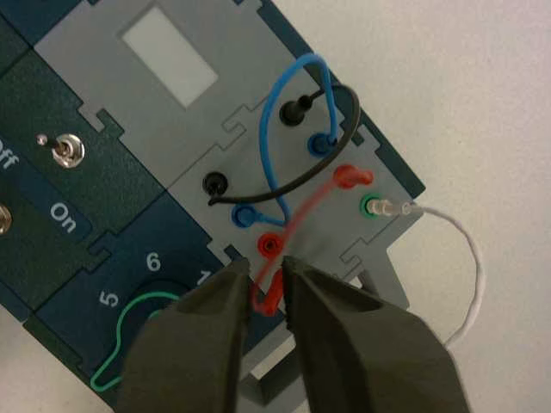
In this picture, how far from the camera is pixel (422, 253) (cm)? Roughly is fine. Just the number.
32

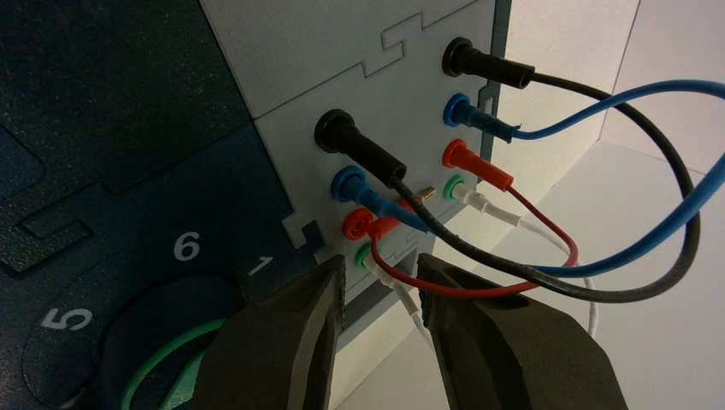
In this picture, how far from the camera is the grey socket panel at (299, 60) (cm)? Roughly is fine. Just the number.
9

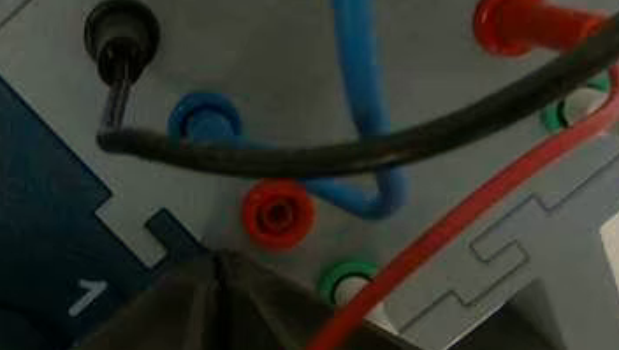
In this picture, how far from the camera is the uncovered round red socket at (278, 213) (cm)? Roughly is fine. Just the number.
15

